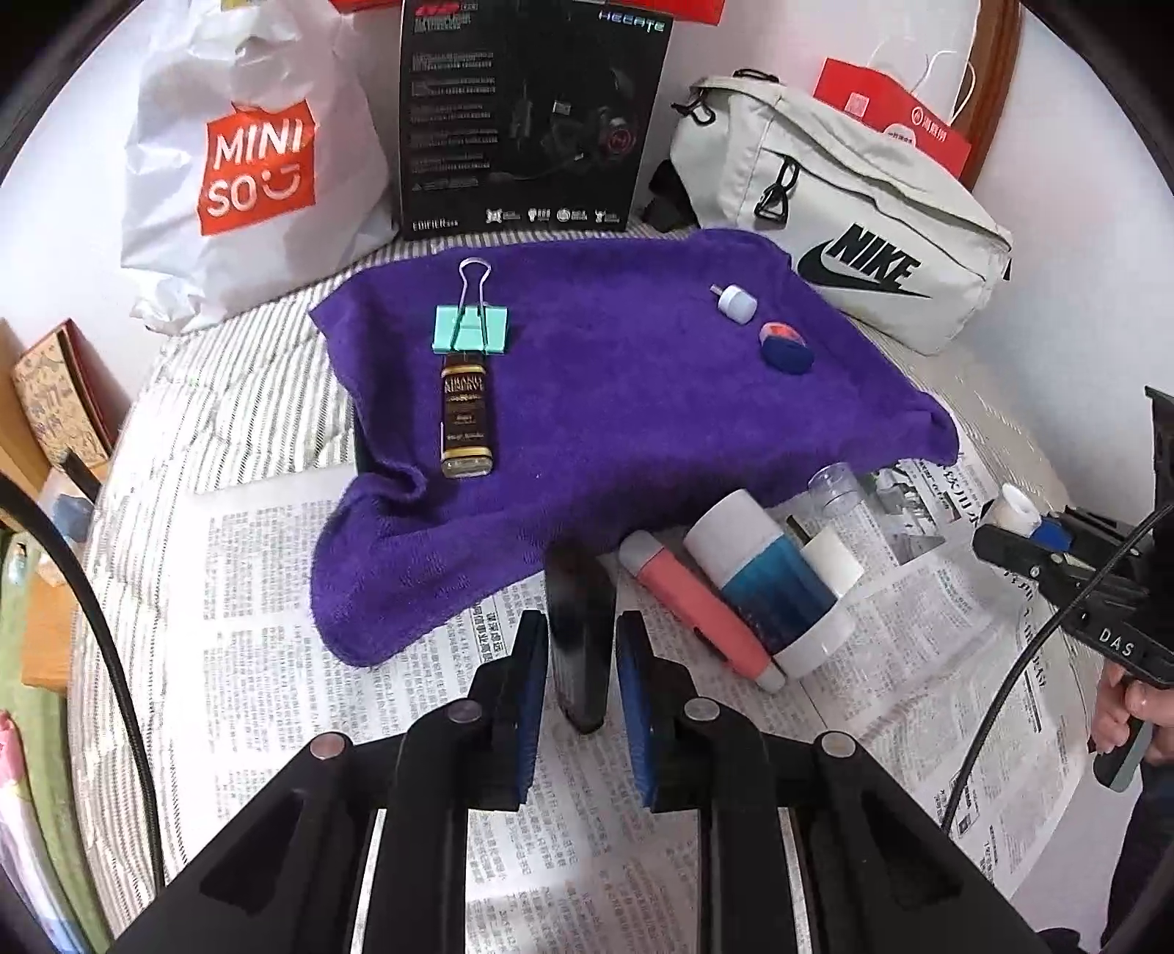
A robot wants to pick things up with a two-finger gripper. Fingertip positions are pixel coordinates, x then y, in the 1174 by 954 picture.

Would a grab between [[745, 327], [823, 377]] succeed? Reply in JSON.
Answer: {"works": true}

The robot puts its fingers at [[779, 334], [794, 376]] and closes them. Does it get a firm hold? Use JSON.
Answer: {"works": true}

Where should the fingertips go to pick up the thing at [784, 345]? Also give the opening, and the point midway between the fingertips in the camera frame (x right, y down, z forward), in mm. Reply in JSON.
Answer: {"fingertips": [[743, 331], [822, 376]], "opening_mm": 63, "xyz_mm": [140, -108, 275]}

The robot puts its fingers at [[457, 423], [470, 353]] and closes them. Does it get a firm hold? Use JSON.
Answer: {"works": false, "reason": "too_narrow"}

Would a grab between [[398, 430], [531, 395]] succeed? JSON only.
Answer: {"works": false, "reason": "blocked"}

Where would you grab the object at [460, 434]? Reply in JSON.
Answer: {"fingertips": [[423, 382], [507, 383]]}

